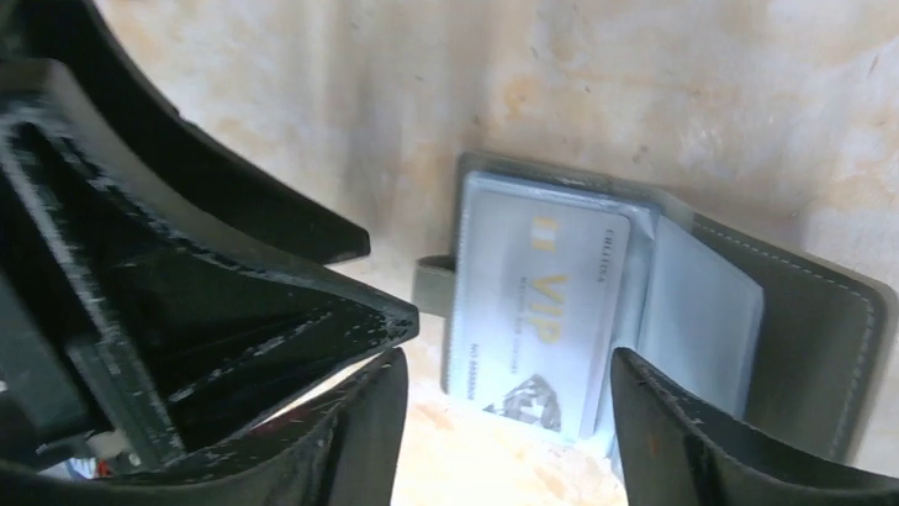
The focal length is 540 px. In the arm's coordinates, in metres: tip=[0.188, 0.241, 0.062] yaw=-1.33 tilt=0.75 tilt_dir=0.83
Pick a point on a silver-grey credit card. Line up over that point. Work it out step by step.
Silver-grey credit card: at (543, 248)
Going straight down, the gripper lands at: (564, 316)
Gap right in the image ≈ -0.008 m
Gap up in the image ≈ 0.023 m
Image right, in the arm's axes = (cos(yaw), sin(yaw)) = (cos(-1.33), sin(-1.33)) = (0.238, -0.971)
Image up, in the arm's axes = (-sin(yaw), cos(yaw)) = (0.971, 0.238)
Move = gap right × image right + gap up × image up = -0.008 × (0.238, -0.971) + 0.023 × (0.971, 0.238) = (0.020, 0.013) m
Target = tip + move = (0.188, 0.241) + (0.020, 0.013) = (0.208, 0.254) m
Distance to move = √(0.020² + 0.013²) = 0.024 m
Lined up before the move (within 0.02 m)? 0.024 ≥ 0.02, so no
